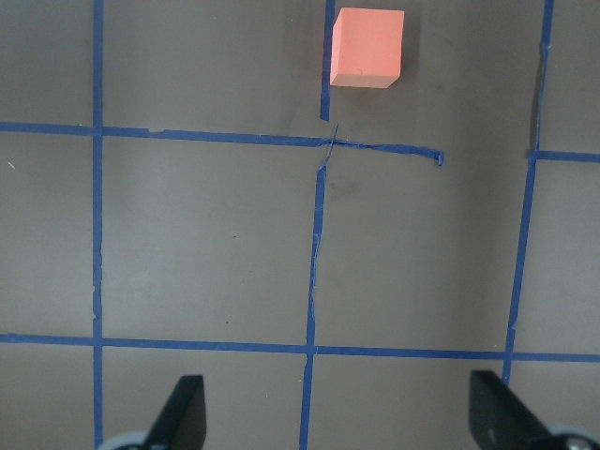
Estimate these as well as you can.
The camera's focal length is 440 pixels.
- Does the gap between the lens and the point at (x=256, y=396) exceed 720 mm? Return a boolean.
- false
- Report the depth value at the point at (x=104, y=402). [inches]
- 20.1 in
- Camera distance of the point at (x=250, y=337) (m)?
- 0.507 m
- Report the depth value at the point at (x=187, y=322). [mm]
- 502 mm
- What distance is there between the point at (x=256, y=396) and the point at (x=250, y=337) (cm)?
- 7.4 cm
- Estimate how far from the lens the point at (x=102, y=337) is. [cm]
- 50.1 cm
